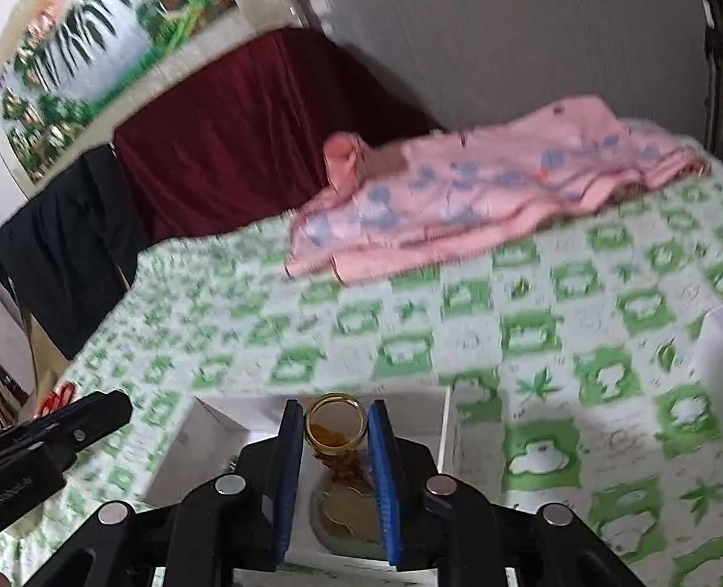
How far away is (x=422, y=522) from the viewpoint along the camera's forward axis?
69 millimetres

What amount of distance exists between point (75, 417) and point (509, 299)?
0.297 metres

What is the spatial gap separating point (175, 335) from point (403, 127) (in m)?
0.526

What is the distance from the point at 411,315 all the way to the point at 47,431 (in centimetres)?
26.8

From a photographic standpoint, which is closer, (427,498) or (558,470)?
(427,498)

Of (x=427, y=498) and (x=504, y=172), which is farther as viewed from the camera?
(x=504, y=172)

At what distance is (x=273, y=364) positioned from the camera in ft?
1.073

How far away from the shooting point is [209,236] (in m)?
0.653

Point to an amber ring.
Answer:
[335,423]

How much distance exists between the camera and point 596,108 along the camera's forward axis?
506 millimetres

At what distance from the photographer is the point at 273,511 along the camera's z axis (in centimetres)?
7.1

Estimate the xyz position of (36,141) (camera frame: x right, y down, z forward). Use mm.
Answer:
(-1016, -516, 816)

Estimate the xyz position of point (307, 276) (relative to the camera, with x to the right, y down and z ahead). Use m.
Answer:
(-0.059, -0.019, 0.416)

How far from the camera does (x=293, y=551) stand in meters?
0.143

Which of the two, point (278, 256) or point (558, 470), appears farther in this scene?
point (278, 256)

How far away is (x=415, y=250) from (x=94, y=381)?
17.78 inches

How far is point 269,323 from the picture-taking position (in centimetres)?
37.6

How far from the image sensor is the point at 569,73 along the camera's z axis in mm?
534
